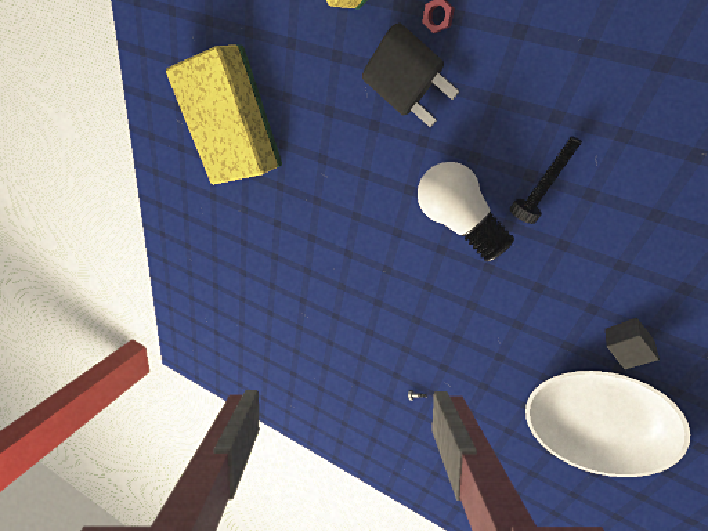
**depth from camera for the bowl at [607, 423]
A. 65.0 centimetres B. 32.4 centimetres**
B. 32.4 centimetres

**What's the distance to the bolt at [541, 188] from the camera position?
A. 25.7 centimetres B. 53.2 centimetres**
A. 25.7 centimetres

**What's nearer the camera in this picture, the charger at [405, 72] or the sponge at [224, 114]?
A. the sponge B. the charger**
B. the charger

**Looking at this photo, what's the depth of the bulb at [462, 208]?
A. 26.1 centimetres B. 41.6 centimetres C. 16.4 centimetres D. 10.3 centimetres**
A. 26.1 centimetres

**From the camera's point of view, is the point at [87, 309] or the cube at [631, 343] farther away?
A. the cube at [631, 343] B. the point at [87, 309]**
B. the point at [87, 309]

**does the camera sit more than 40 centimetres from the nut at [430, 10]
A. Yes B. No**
B. No

